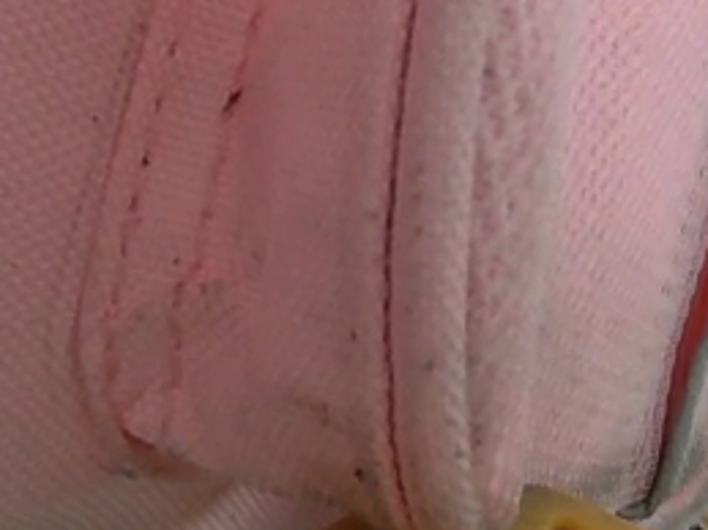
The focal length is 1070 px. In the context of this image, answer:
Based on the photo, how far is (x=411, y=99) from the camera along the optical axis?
6.3 cm

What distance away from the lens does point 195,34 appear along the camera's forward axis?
8.1 centimetres

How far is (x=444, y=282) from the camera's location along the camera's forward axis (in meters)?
0.064

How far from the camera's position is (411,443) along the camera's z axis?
0.069 m

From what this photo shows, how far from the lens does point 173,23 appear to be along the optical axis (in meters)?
0.082

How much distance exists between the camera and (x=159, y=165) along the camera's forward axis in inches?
3.34

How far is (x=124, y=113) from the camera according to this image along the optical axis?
0.281 ft

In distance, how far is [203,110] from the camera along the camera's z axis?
81 mm

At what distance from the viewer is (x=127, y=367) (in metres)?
0.091

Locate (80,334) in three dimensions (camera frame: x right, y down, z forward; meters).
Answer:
(-0.022, 0.005, 0.091)

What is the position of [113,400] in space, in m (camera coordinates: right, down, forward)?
(-0.020, 0.011, 0.093)
